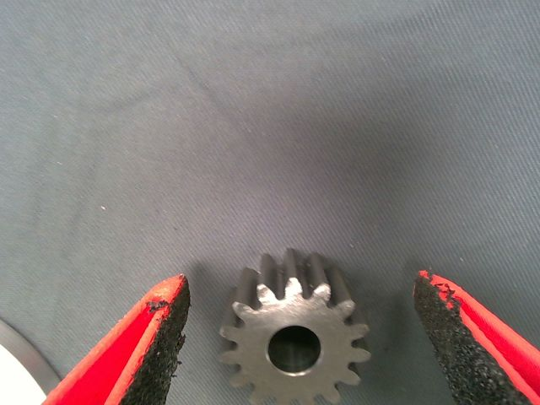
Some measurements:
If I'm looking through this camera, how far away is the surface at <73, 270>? About 112 millimetres.
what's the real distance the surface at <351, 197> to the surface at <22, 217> That's roughly 111 millimetres.
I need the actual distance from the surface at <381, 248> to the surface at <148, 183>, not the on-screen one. About 81 millimetres.
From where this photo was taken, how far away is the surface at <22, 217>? Maybe 108 millimetres.
